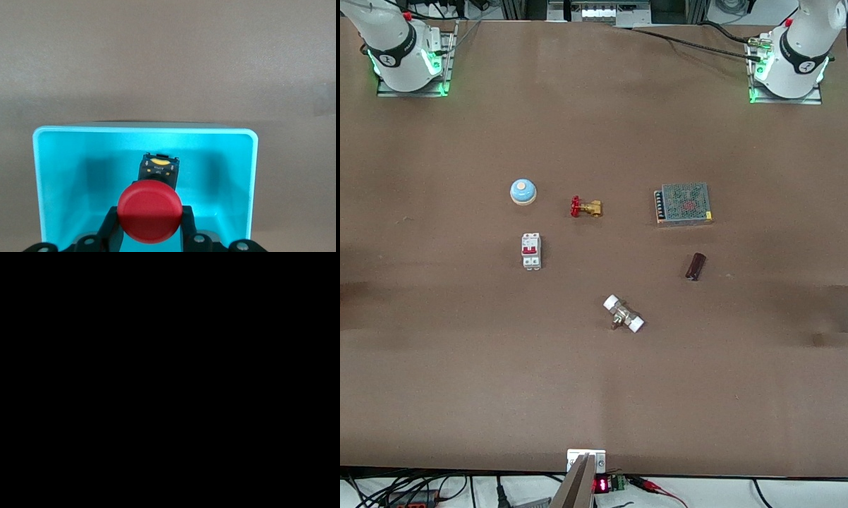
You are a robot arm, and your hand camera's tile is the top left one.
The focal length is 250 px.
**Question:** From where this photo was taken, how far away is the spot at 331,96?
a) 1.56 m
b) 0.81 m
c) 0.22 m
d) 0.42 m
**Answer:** c

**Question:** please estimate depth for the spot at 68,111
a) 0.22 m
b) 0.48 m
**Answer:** a

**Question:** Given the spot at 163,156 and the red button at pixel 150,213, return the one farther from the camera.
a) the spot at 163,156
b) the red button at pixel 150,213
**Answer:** a

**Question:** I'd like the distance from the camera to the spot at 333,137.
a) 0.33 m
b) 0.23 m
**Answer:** b

